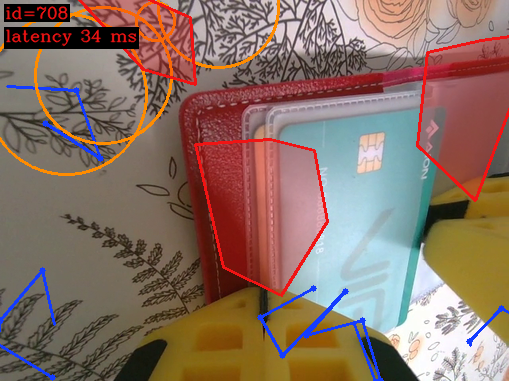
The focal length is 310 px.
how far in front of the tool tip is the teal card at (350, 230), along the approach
0.009 m
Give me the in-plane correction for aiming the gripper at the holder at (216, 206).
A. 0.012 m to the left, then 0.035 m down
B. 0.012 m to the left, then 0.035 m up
B
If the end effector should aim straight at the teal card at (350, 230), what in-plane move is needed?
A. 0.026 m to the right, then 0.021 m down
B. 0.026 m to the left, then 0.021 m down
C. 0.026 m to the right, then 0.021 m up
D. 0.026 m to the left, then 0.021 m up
C
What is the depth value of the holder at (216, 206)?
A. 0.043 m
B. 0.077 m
B
